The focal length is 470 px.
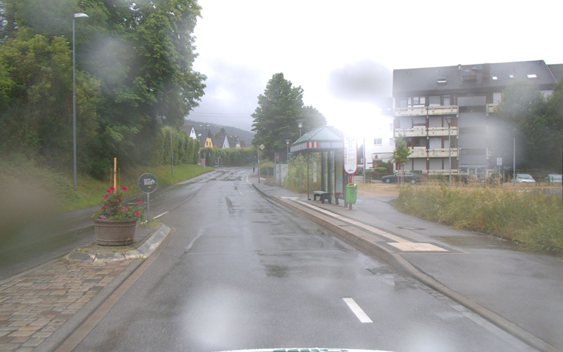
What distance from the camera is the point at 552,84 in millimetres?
60549

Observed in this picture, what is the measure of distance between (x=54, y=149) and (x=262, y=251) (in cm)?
1657

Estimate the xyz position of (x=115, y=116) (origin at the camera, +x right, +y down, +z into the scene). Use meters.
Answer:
(-11.11, -3.54, 30.87)

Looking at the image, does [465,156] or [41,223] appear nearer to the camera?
[41,223]

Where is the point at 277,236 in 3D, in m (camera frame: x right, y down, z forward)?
(-0.20, 1.44, 11.32)

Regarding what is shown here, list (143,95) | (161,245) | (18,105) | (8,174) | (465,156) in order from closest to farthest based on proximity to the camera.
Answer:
(161,245) < (8,174) < (18,105) < (143,95) < (465,156)

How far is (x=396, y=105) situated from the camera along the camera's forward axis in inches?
2590

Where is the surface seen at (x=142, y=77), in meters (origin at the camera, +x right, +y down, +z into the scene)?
(-9.49, -6.06, 31.36)

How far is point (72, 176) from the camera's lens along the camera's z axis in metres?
26.0

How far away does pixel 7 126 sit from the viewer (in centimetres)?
2046

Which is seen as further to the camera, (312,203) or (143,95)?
(143,95)

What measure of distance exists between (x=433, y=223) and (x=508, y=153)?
46945 millimetres

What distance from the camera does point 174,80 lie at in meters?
31.6

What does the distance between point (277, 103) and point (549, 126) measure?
34.4 meters

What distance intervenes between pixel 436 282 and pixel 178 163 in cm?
6750

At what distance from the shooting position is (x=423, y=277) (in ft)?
22.8

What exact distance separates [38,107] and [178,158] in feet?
154

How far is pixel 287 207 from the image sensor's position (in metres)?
19.1

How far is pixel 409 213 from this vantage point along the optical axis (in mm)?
16696

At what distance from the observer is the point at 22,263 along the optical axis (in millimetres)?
7955

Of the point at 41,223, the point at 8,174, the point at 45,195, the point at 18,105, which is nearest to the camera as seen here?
the point at 41,223

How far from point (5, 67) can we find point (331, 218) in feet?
55.5

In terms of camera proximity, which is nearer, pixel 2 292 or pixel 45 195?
pixel 2 292
